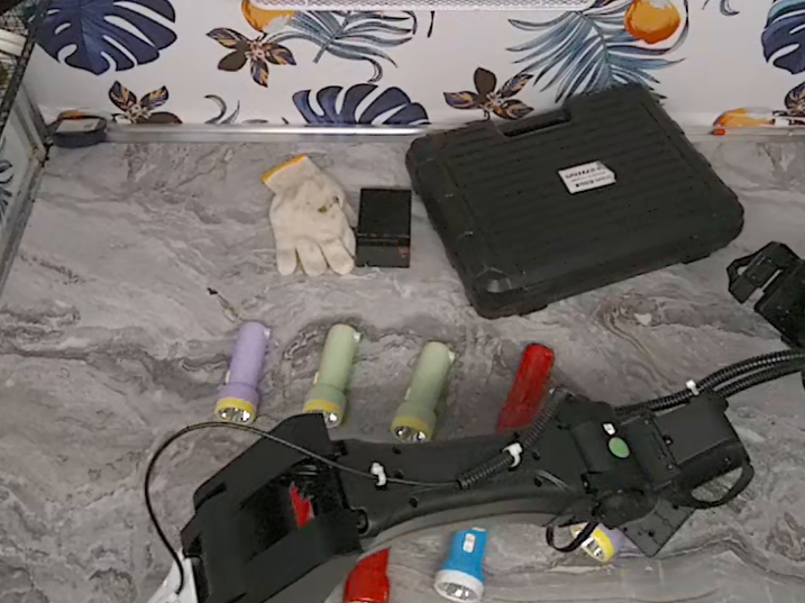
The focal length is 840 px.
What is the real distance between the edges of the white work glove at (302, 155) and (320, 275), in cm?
19.2
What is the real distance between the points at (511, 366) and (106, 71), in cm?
71.1
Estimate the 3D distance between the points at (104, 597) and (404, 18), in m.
0.778
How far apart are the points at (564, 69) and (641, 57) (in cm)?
10.8
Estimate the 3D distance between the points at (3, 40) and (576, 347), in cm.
72.0
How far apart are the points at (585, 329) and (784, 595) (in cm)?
34.8
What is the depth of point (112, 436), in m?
0.947
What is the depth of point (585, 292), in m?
1.056
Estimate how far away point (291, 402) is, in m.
0.970
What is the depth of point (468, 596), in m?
0.816
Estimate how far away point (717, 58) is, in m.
1.180
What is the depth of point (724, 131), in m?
1.283
